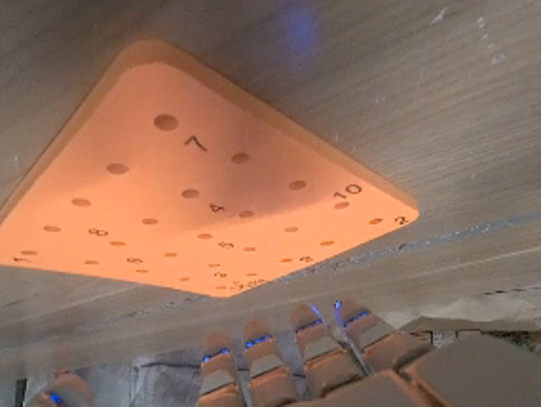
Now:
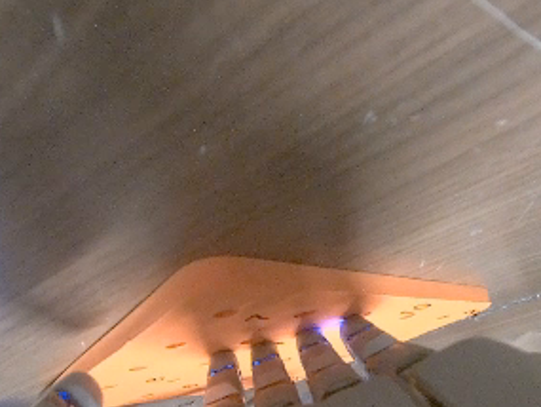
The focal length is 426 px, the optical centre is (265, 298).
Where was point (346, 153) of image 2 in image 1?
out of view
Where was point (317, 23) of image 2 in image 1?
out of view
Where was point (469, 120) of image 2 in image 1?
out of view
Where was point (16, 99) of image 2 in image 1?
out of view
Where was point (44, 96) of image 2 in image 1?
out of view
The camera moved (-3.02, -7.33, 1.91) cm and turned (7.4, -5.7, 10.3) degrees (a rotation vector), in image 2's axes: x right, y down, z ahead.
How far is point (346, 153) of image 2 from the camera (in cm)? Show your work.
In image 1: out of view, so can't triangulate
Estimated depth ≈ 11.9 cm
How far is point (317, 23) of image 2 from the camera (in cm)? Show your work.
In image 1: out of view, so can't triangulate
Estimated depth ≈ 8.1 cm
